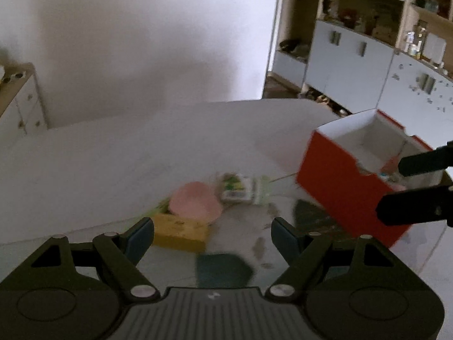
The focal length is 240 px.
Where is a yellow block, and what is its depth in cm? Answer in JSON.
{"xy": [175, 232], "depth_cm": 27.4}
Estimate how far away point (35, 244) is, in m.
0.255
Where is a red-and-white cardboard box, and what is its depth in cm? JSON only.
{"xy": [342, 158], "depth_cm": 30.2}
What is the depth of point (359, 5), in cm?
174.6
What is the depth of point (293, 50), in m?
2.603
